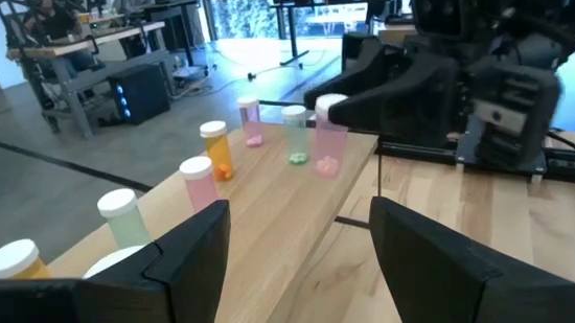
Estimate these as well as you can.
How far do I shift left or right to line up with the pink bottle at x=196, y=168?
Left 0.070 m
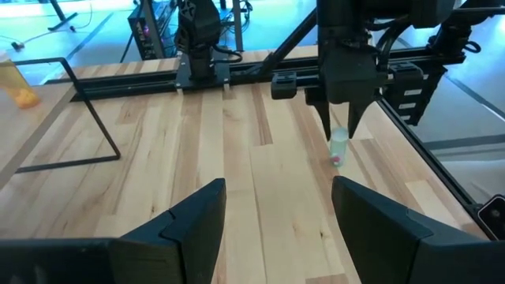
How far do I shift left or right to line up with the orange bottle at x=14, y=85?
Left 0.284 m
